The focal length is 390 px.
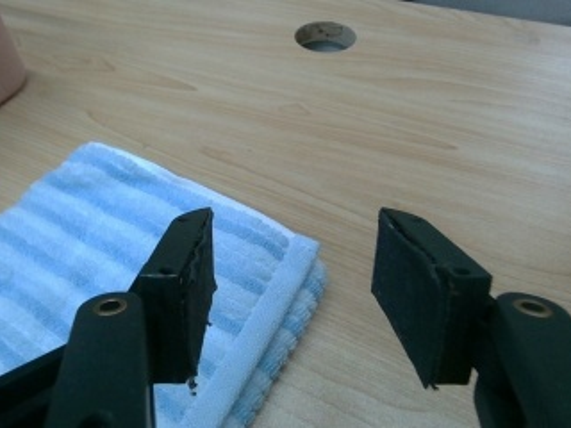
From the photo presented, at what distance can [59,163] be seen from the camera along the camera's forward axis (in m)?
0.225

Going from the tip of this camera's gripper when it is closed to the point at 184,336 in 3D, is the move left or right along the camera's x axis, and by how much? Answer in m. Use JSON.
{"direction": "left", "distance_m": 0.021}

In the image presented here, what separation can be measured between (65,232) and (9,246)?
0.024 m

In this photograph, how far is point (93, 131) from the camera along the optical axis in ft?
0.795

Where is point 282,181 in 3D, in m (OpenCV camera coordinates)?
(-0.002, -0.018, 0.218)

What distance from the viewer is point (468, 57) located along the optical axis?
0.975 feet

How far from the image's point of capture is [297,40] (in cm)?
31.3

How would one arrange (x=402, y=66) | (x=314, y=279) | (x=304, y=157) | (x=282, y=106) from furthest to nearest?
(x=402, y=66)
(x=282, y=106)
(x=304, y=157)
(x=314, y=279)

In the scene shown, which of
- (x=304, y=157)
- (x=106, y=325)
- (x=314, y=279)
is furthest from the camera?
(x=304, y=157)

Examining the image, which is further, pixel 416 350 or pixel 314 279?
pixel 314 279

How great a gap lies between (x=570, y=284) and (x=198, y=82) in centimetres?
24.7

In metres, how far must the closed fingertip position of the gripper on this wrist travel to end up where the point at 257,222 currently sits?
0.062

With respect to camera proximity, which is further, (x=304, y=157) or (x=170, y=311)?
(x=304, y=157)

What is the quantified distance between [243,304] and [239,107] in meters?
0.149

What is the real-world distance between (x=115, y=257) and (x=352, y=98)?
0.183 metres

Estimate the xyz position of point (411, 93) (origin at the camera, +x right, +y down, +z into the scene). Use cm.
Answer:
(8.5, -8.2, 26.9)

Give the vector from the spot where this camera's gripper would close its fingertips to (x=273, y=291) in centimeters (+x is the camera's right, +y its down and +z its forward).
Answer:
(-0.7, 2.5, 4.3)

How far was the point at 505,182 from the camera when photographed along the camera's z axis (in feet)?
0.720

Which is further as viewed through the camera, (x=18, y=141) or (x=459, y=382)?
(x=18, y=141)

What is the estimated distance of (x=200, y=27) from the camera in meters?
0.325

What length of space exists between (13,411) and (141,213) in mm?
130

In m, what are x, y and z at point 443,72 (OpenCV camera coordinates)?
(0.113, -0.102, 0.285)

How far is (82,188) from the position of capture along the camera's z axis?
0.189 meters

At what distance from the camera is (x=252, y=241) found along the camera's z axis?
168mm

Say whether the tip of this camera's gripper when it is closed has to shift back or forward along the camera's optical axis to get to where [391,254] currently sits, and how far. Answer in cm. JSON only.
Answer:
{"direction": "back", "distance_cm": 1.9}

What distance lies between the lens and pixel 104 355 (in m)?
0.055

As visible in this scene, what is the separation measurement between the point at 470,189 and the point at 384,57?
5.30 inches
